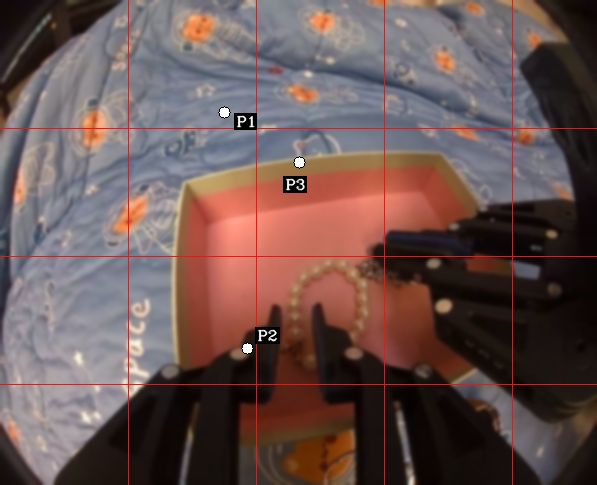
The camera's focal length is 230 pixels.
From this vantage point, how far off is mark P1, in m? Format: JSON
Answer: {"result_m": 0.243}
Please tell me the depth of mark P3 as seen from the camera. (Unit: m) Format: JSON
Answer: {"result_m": 0.141}
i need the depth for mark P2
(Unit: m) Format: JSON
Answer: {"result_m": 0.086}
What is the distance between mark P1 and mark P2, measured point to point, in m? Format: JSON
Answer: {"result_m": 0.278}
